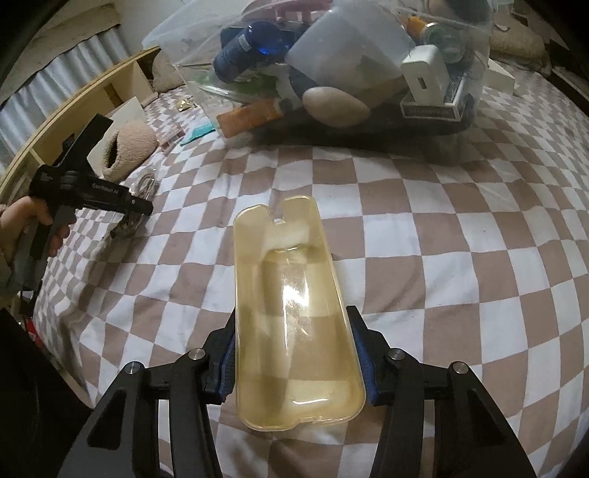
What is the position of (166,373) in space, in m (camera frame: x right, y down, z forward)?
(-0.050, 0.047, 0.067)

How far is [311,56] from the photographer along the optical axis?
5.54 inches

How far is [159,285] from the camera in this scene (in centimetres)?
16.8

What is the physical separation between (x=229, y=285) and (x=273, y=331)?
0.164 feet

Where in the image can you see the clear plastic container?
(330,73)

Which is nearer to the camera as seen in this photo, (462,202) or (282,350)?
(282,350)

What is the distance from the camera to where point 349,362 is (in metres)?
0.10

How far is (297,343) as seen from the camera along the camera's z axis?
4.52 inches

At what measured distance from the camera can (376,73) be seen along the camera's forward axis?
0.452 feet

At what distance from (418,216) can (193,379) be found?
163 millimetres

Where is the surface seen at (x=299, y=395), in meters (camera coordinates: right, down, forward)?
(0.001, 0.073, 0.098)

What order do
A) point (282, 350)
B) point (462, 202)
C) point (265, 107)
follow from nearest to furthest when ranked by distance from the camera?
point (282, 350), point (462, 202), point (265, 107)

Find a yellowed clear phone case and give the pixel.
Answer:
(295,294)

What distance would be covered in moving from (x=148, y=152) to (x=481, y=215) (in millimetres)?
541

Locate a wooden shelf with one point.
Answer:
[73, 110]

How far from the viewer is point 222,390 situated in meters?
0.06

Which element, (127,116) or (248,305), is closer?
(248,305)

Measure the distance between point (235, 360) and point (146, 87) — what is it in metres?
1.25

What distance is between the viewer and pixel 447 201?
5.77 inches

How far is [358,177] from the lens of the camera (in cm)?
17.9
